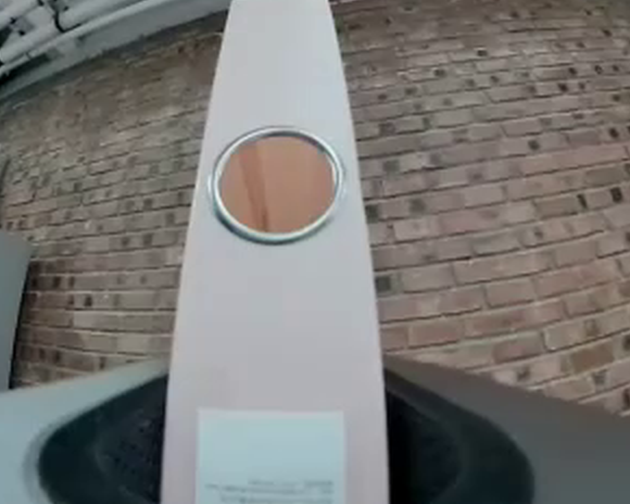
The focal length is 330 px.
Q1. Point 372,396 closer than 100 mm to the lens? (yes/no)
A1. yes

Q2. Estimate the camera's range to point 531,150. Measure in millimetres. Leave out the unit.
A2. 785

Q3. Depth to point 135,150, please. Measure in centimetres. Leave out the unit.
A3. 99.8

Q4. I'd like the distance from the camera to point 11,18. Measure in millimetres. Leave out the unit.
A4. 885

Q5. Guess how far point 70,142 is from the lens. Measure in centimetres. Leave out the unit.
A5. 107.9

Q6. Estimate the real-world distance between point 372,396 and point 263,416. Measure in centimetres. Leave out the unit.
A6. 2.1

